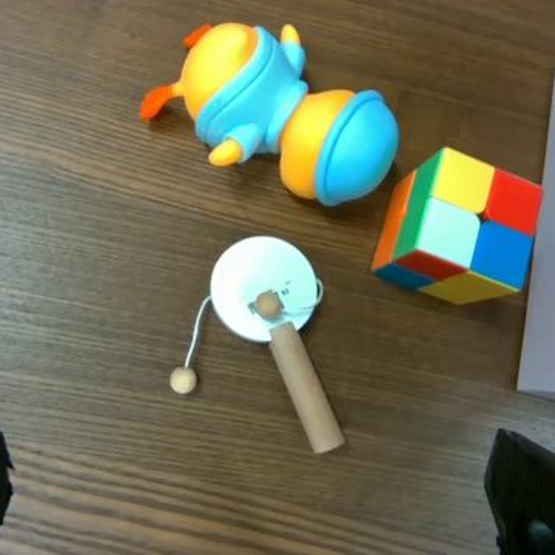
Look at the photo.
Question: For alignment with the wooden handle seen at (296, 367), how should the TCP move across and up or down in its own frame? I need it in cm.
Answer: right 2.1 and down 6.1

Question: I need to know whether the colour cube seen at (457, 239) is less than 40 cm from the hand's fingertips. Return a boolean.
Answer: true

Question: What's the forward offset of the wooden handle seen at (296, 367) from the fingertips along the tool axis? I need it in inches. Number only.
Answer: 4.4

